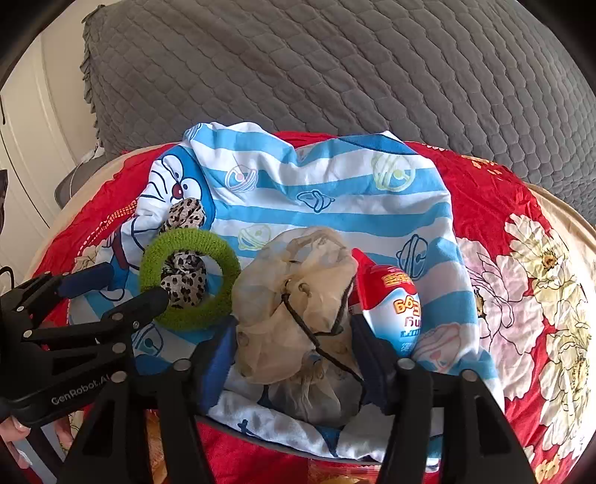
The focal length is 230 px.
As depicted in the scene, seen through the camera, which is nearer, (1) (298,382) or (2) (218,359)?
(2) (218,359)

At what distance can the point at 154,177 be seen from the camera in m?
0.199

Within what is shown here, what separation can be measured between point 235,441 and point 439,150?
459 mm

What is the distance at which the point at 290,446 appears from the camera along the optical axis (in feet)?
0.283

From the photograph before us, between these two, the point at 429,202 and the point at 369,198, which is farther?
the point at 369,198

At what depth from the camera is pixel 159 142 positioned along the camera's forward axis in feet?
1.505

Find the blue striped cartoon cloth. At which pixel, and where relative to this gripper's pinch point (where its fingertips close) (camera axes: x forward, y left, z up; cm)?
[335, 186], offset (6.3, -3.4, 10.1)

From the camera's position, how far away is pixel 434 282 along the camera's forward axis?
134 millimetres

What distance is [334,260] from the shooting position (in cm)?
11.5

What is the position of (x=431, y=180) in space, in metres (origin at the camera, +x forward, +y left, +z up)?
(0.164, -0.117, 0.069)

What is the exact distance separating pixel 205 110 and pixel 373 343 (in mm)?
535

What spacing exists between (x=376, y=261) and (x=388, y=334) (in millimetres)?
86

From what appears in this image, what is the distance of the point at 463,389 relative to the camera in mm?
54

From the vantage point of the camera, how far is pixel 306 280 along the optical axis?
10.8cm

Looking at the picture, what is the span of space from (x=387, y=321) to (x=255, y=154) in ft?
0.619

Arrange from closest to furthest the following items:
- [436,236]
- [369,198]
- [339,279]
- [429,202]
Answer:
1. [339,279]
2. [436,236]
3. [429,202]
4. [369,198]

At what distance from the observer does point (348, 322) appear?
4.14 inches

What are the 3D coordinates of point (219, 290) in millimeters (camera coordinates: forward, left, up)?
(163, 57, -22)
